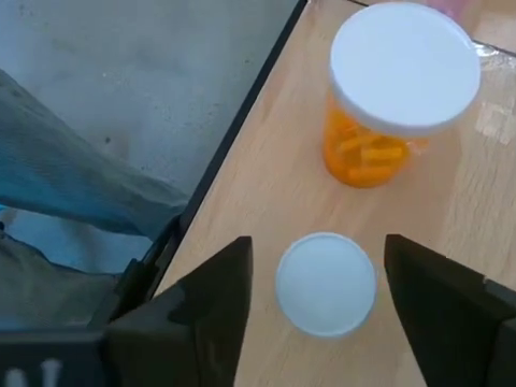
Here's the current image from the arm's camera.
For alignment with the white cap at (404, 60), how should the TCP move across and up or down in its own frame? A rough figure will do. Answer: right: 2 cm / up: 6 cm
